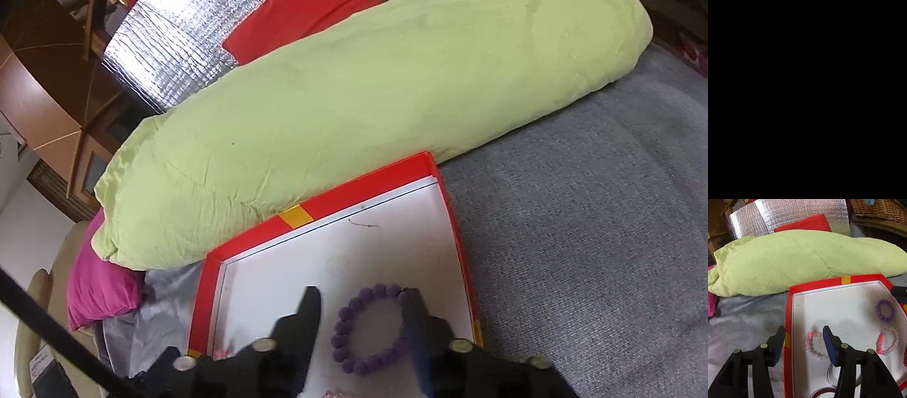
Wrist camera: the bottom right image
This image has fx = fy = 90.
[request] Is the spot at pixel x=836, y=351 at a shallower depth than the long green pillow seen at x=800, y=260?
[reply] Yes
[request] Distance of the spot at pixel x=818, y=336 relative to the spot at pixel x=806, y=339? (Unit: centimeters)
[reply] 2.3
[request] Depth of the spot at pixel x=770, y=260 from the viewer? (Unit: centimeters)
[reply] 18.6
